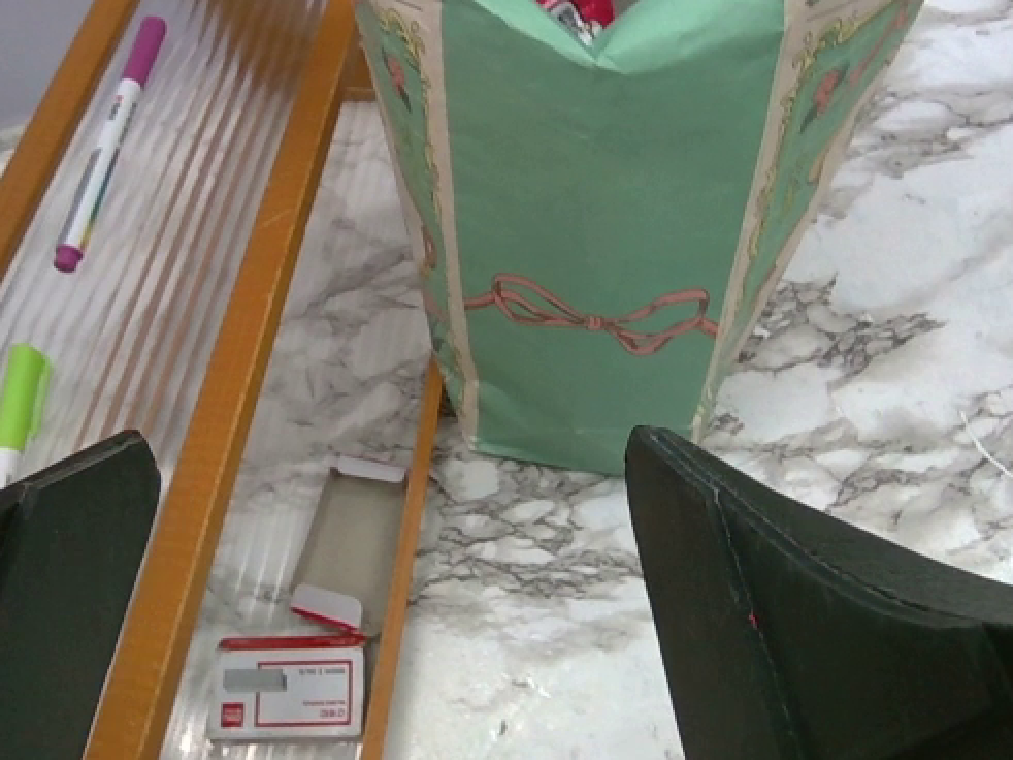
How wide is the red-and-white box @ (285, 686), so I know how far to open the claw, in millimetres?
42 mm.
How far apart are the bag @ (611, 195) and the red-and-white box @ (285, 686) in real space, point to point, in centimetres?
25.3 cm.
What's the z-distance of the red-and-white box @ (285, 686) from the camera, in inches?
14.0 in.
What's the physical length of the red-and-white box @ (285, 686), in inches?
2.5 in.
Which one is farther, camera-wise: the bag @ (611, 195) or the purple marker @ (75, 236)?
The purple marker.
